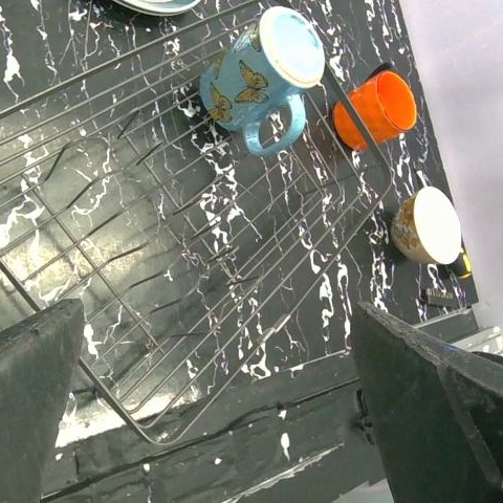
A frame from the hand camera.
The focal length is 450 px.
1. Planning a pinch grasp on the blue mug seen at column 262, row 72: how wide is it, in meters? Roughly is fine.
0.13 meters
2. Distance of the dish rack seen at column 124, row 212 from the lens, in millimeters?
454 millimeters
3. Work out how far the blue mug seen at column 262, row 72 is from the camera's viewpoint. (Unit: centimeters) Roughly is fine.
43 centimeters
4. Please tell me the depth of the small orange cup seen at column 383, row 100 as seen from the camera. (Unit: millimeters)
657 millimeters
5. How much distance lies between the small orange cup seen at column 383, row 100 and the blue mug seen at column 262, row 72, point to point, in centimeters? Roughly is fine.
31 centimeters
